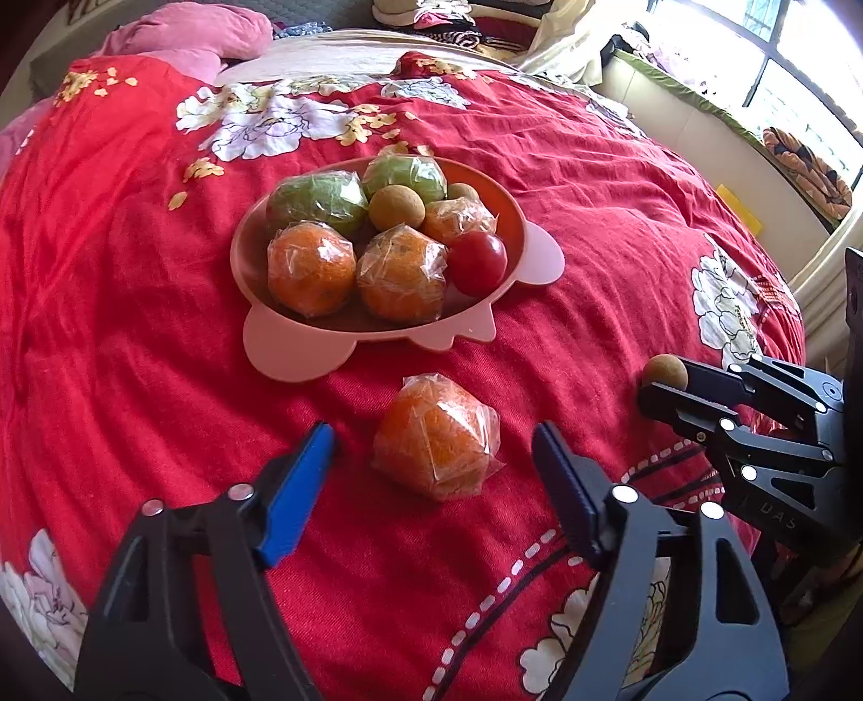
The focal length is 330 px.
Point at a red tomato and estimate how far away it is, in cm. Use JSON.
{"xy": [478, 254], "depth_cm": 13.8}
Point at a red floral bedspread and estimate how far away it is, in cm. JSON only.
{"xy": [687, 271], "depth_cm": 18.5}
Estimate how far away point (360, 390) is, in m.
0.125
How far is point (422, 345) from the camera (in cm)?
12.5
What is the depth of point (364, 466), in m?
0.112
